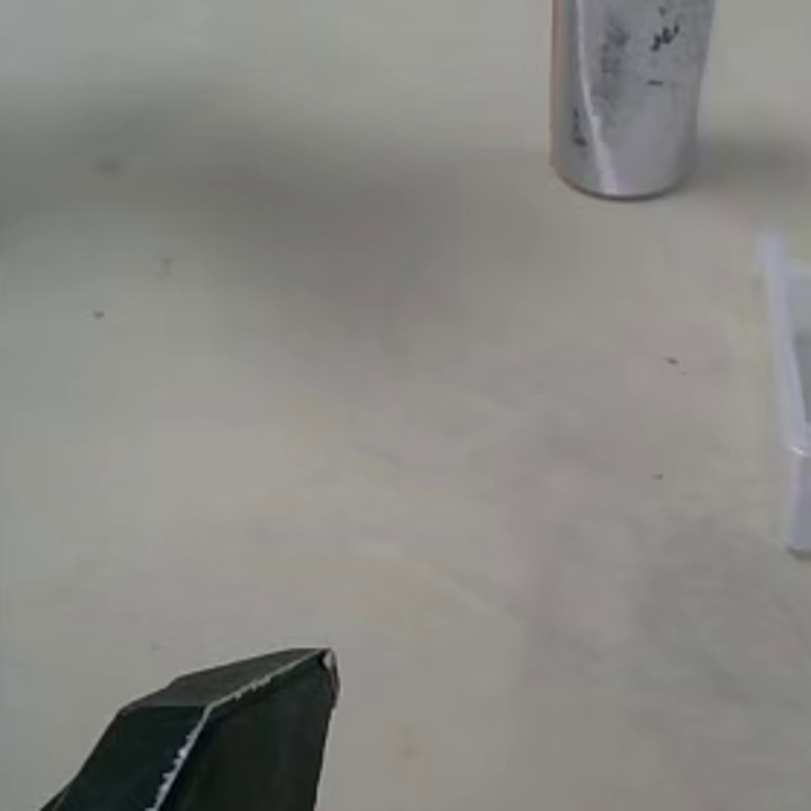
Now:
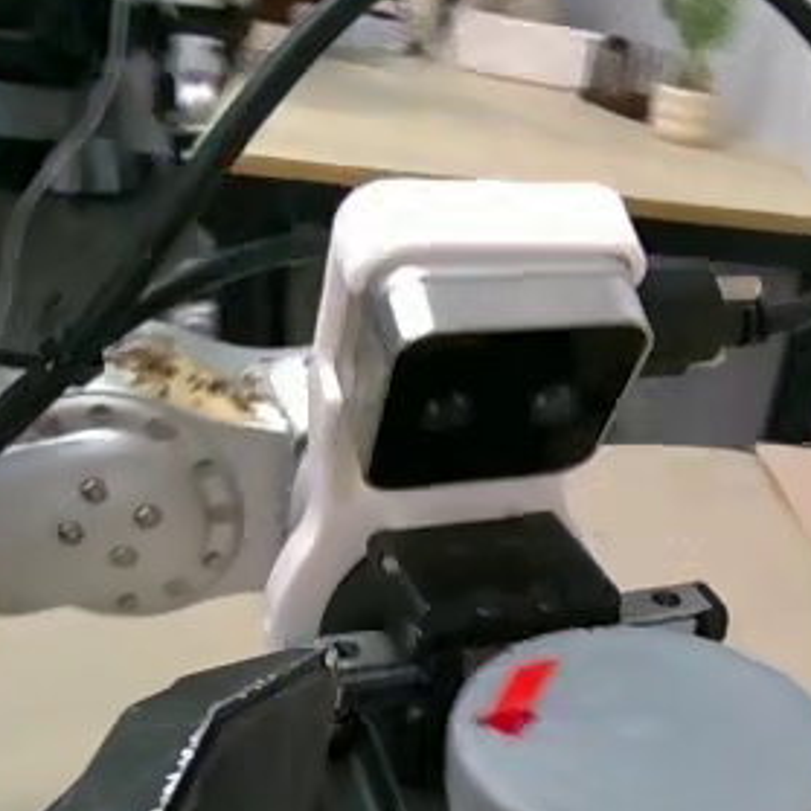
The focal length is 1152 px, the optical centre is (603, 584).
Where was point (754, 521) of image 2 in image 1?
out of view
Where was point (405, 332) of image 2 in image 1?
out of view
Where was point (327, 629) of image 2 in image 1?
out of view
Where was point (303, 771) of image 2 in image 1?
on the gripper
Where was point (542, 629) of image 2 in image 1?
out of view
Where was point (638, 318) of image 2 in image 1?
out of view
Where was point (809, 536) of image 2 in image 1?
out of view
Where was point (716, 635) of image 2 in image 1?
out of view
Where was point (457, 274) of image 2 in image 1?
out of view
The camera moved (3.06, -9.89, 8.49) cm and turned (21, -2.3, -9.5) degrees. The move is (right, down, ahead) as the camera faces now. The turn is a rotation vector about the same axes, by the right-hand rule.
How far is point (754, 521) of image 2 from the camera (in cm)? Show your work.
Match in image 1: out of view, so can't triangulate
Depth ≈ 64.6 cm
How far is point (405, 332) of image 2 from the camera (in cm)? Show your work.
Match in image 1: out of view, so can't triangulate
Depth ≈ 16.0 cm
